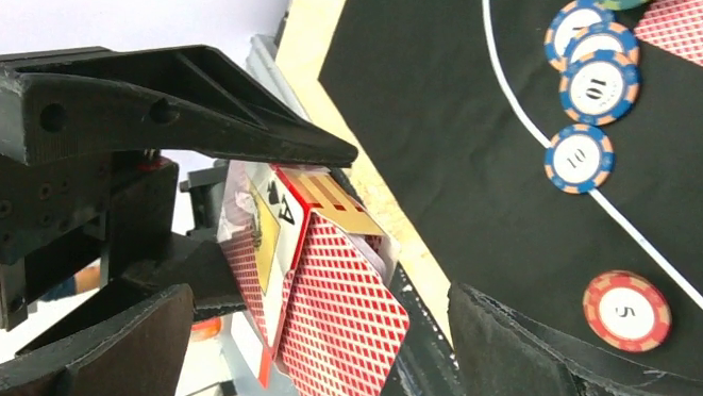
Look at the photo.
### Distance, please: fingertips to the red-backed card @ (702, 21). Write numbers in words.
Two hundred twenty-nine millimetres

